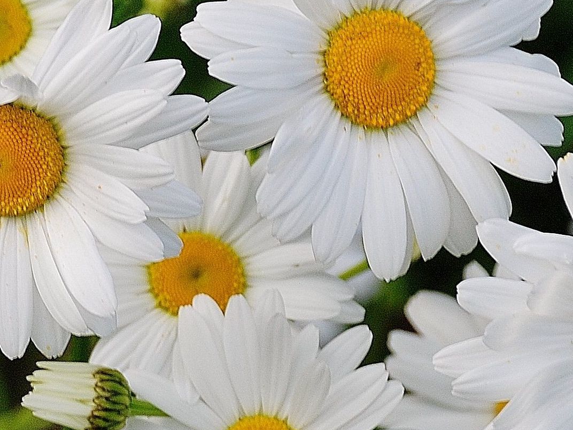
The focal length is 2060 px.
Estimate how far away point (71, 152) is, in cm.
24.6
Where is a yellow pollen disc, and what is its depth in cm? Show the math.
Position in the image: (379, 67)
Edges: (371, 10), (387, 128)
Size in the image = sqrt((387 - 371)**2 + (128 - 10)**2) = 119 px
Actual size ~ 1.4 cm
Depth = focal length * actual size / size in the image = 2060 * 1.4 / 119 = 24.2 cm
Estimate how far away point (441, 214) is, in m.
0.248
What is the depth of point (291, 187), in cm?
24.2
